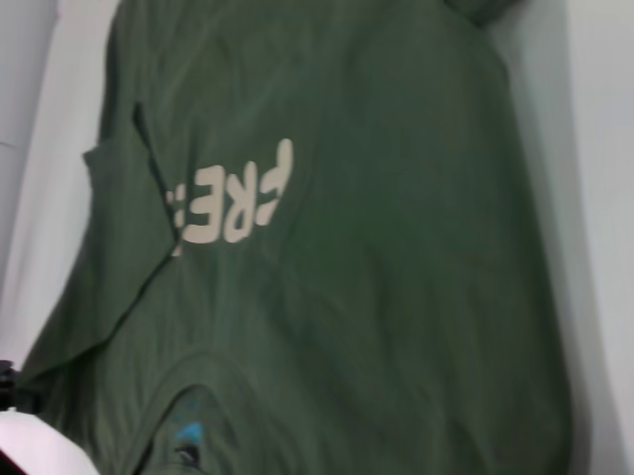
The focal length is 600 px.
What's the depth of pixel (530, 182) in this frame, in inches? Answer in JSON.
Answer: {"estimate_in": 9.1}
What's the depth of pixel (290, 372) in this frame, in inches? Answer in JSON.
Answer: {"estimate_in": 12.0}
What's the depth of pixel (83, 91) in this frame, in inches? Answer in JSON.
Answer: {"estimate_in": 28.5}
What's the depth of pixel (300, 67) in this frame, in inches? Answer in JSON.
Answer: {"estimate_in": 13.8}
